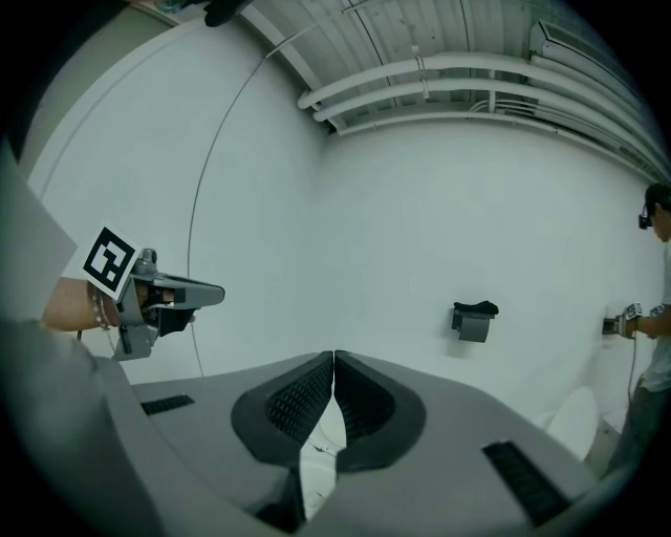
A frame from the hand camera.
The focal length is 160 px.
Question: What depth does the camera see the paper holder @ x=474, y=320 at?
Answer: Somewhere near 56 centimetres.

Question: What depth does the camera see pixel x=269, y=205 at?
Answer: Somewhere near 92 centimetres.

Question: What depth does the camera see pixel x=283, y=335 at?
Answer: Somewhere near 109 centimetres.

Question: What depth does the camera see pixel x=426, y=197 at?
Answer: Somewhere near 87 centimetres.

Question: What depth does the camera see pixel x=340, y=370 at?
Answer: Somewhere near 10 centimetres.

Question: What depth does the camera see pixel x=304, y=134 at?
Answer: Somewhere near 111 centimetres.

